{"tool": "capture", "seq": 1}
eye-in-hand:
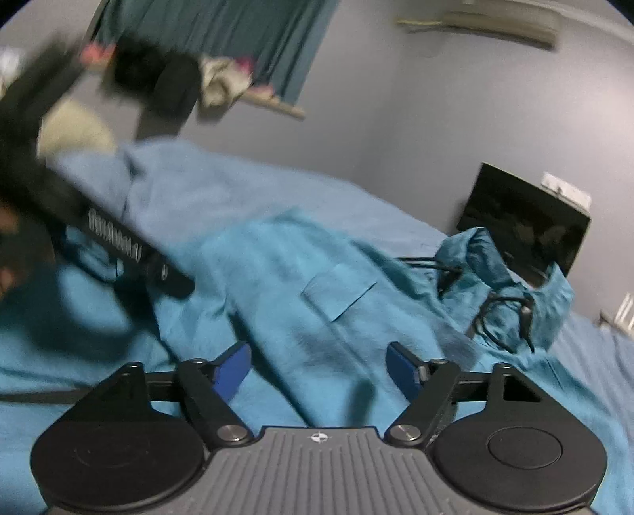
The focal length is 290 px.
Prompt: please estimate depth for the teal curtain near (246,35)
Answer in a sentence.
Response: The teal curtain near (246,35) is at a depth of 1.59 m.

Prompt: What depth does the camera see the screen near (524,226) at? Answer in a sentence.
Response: From the viewpoint of this photo, the screen near (524,226) is 1.45 m away.

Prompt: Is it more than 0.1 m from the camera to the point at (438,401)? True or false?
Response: False

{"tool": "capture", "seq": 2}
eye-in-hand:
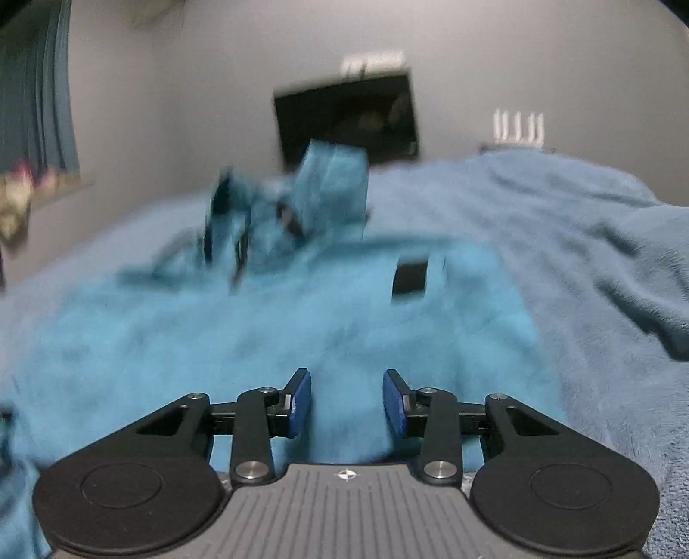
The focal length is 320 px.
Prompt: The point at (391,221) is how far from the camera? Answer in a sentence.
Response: The camera sees the point at (391,221) at a depth of 0.51 m.

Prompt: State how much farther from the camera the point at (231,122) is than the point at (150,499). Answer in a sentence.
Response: In this image, the point at (231,122) is behind the point at (150,499) by roughly 1.86 m.

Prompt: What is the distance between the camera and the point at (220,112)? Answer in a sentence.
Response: Looking through the camera, the point at (220,112) is about 1.88 m away.

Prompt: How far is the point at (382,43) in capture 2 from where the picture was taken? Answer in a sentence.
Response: The point at (382,43) in capture 2 has a depth from the camera of 1.43 m.

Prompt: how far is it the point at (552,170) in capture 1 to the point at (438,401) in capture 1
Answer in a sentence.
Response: The point at (552,170) in capture 1 and the point at (438,401) in capture 1 sit about 2.11 m from each other.

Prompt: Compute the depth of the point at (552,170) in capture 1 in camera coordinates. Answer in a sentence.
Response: Judging by eye, the point at (552,170) in capture 1 is 1.39 m from the camera.

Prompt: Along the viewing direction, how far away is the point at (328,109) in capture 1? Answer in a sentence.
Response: The z-distance from the camera to the point at (328,109) in capture 1 is 2.11 m.

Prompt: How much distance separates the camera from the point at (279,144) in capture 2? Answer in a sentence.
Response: Judging by eye, the point at (279,144) in capture 2 is 1.89 m from the camera.

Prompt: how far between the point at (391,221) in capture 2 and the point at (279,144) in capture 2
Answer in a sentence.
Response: The distance separating the point at (391,221) in capture 2 and the point at (279,144) in capture 2 is roughly 1.72 m.

